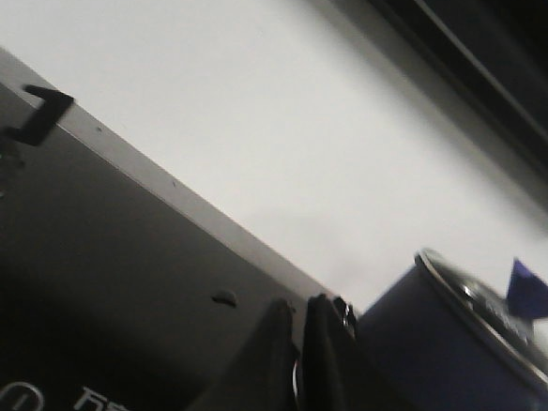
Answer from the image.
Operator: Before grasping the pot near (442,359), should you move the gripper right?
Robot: Yes.
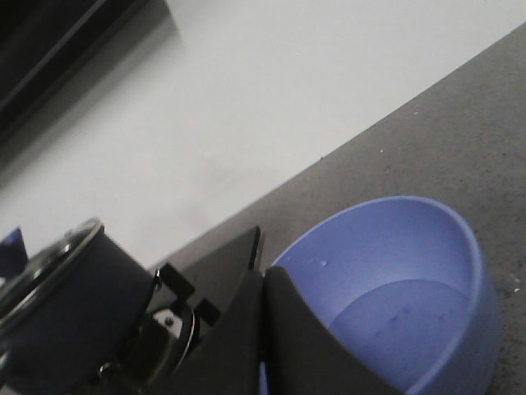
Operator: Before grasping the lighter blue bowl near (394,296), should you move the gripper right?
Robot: Yes.
